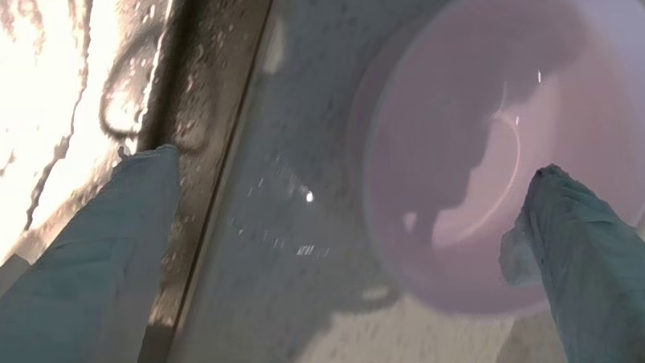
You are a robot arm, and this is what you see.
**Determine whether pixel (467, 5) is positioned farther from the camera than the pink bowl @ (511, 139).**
no

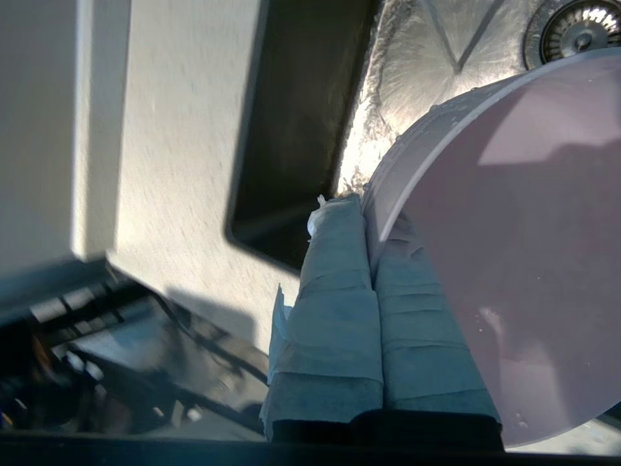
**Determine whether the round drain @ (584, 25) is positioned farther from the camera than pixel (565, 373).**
yes

